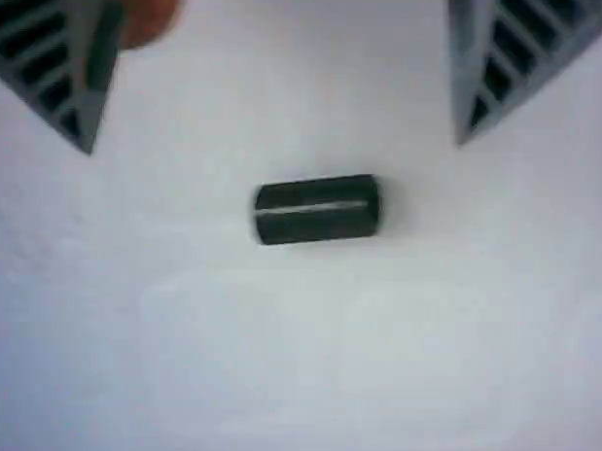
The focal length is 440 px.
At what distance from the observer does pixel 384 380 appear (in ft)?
0.674

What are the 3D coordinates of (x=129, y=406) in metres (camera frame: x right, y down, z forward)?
(-0.086, 0.091, 0.220)

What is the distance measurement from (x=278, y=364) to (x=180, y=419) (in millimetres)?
57

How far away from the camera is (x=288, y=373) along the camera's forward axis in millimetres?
213

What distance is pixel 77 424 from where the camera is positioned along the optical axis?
21.9 centimetres

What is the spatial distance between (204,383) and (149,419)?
0.111 ft

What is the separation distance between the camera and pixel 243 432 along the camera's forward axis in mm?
217

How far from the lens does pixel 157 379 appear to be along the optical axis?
0.219 metres

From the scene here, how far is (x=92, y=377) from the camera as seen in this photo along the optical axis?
0.219m

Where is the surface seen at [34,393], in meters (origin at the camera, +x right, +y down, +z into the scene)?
(-0.132, 0.083, 0.217)

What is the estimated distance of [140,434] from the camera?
0.220m

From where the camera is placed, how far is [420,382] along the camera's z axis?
0.669 feet

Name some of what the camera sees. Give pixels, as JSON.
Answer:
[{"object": "black sleeve", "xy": [318, 210]}]

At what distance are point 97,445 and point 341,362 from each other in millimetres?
130

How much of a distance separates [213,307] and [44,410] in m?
0.099
